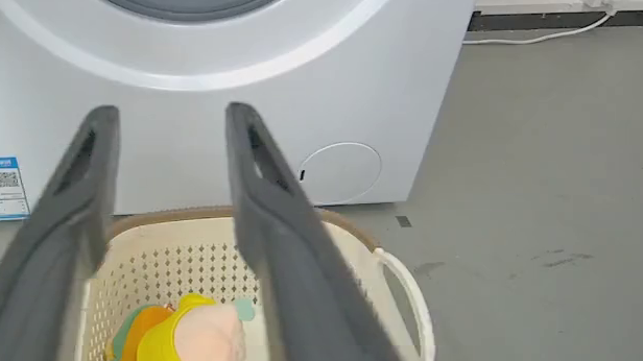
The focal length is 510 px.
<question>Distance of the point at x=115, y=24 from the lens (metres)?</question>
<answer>approximately 0.493 m</answer>
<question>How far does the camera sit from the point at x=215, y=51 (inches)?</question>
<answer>approximately 21.5 in</answer>
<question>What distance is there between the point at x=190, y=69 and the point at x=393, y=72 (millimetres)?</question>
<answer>approximately 233 mm</answer>
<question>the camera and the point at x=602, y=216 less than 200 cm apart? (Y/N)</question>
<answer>Y</answer>
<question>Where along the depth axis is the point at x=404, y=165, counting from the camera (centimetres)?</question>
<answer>approximately 72.8 cm</answer>
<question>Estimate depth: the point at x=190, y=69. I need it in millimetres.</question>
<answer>approximately 551 mm</answer>
